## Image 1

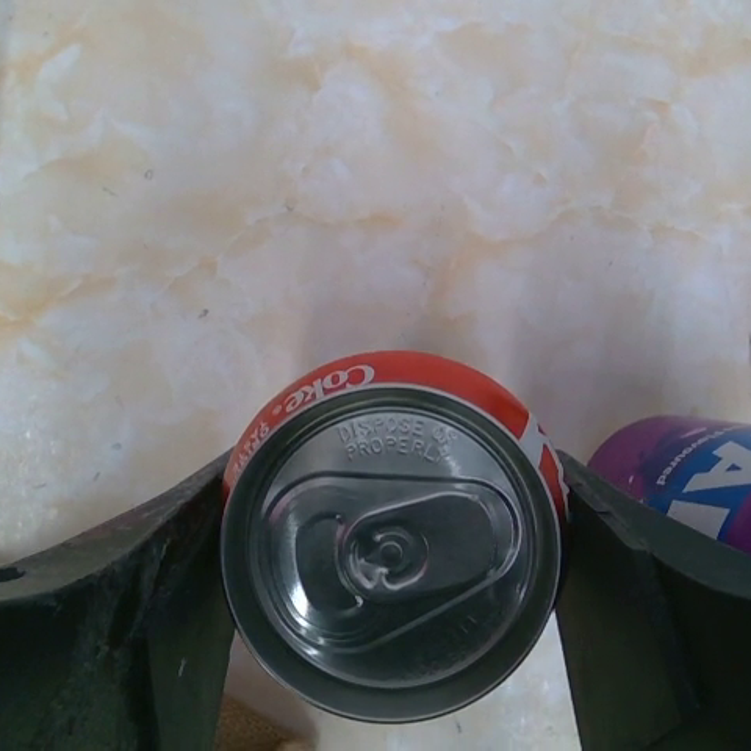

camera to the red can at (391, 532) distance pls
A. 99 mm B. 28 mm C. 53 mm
A. 99 mm
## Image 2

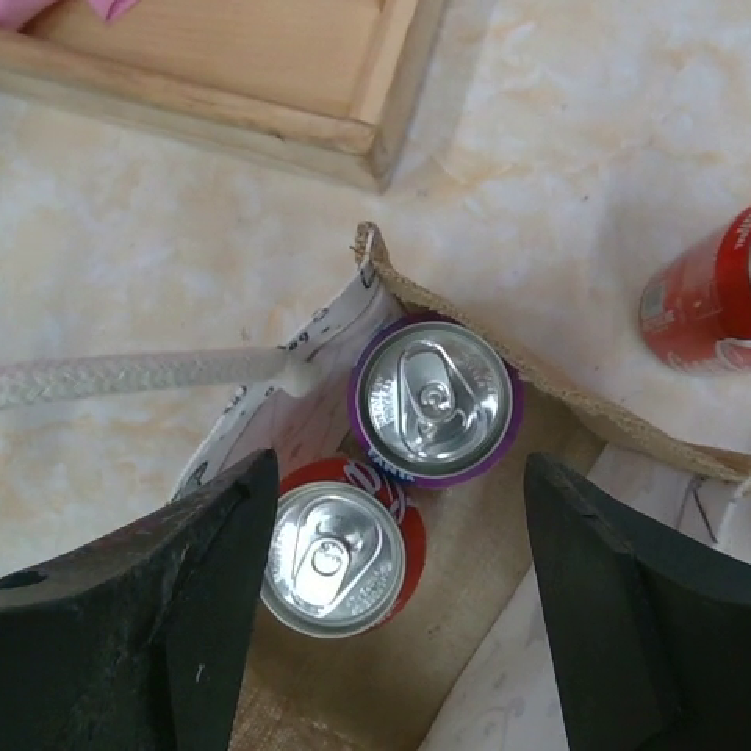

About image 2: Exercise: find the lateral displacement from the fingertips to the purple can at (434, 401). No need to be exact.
right: 10 mm
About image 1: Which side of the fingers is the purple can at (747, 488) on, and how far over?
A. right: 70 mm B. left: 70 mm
A. right: 70 mm
